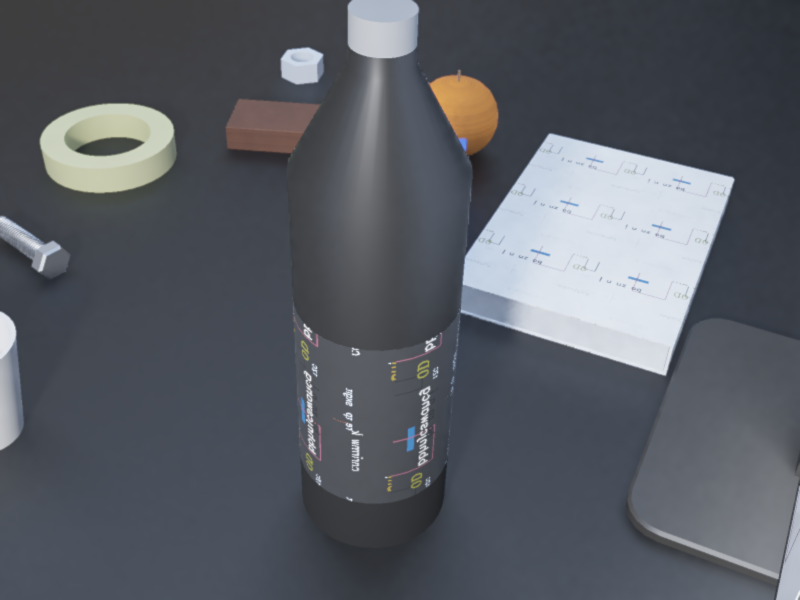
<question>Can you tell if the box at (268, 125) is closer to the camera than the spot at pixel (243, 499)? Format: JSON</question>
<answer>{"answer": false}</answer>
<question>The book at (597, 251) is less than 53 cm from camera, true? Format: JSON</question>
<answer>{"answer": false}</answer>
<question>I want to know how far the spot at pixel (151, 61) is from the camera. [centimetres] Format: JSON</question>
<answer>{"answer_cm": 106.9}</answer>
